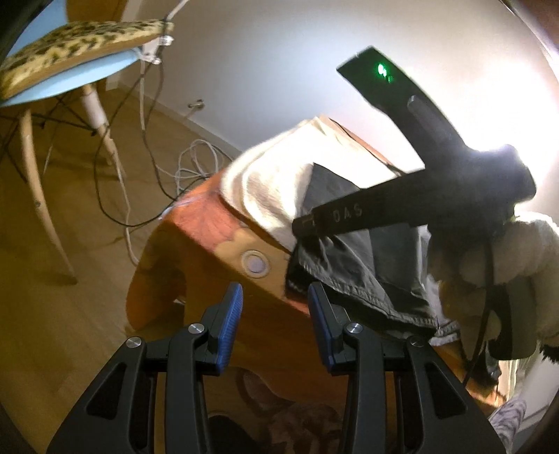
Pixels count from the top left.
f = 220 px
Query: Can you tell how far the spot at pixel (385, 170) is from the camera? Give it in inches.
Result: about 19.3 inches
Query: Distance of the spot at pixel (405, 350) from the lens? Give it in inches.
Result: about 2.4 inches
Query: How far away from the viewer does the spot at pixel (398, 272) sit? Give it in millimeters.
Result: about 192 millimeters
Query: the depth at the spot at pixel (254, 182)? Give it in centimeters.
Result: about 20.4 centimeters
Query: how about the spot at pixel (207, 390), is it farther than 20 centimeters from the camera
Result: yes
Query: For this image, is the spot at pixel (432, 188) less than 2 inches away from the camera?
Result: no
